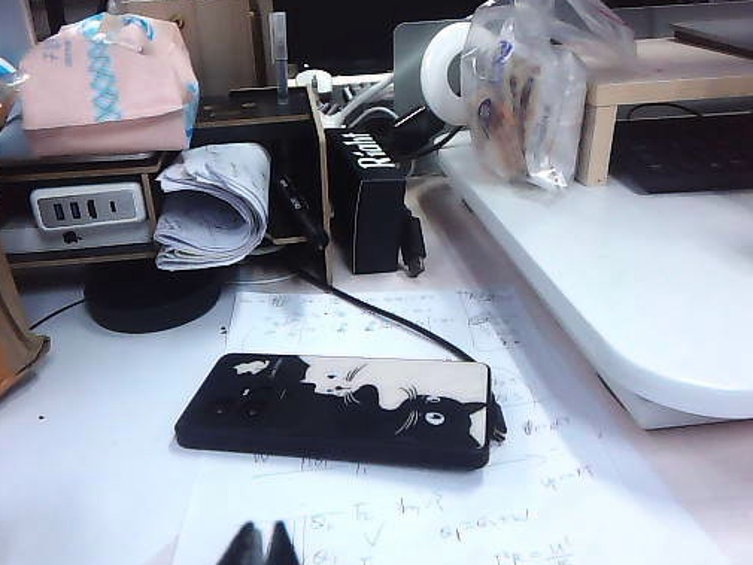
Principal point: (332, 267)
Give the vector from the gripper fingertips to the black phone in inches, in the camera frame with x right, y down, z forward. (0.5, 1.6, 10.8)
